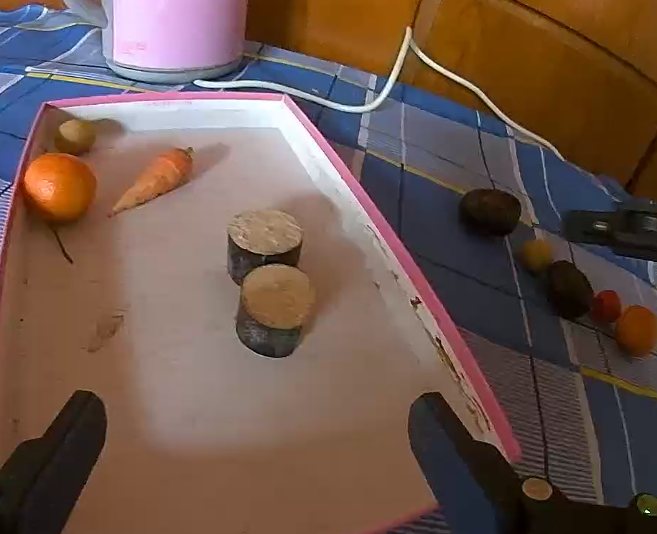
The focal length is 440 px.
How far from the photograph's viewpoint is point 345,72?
0.47 meters

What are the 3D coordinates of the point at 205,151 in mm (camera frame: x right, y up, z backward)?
(-83, 80, -287)

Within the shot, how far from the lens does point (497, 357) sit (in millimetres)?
233

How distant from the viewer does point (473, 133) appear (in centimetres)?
46.0

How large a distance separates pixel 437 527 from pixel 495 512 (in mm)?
102

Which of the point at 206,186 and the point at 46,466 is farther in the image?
the point at 206,186

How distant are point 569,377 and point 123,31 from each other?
1.446 ft

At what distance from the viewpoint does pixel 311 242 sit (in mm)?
245

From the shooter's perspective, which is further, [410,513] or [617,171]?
[617,171]

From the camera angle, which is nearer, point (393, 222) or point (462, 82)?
point (393, 222)

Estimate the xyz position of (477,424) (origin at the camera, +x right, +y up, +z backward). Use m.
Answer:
(0.064, -0.065, -0.170)

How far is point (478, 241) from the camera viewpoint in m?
0.31

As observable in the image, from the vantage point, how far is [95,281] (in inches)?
7.35

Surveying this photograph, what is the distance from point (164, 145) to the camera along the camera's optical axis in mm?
282

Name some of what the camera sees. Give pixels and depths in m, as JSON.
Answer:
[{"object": "carrot", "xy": [156, 181], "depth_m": 0.232}, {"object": "pink-rimmed tray", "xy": [355, 311], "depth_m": 0.218}, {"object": "small brownish fruit", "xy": [75, 136], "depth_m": 0.241}, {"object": "small red fruit", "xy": [606, 306], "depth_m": 0.287}, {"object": "mandarin", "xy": [59, 186], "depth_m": 0.185}]

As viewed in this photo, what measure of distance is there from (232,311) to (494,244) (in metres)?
0.21

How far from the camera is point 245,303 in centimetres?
17.4

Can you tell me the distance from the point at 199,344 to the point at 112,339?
0.124 feet
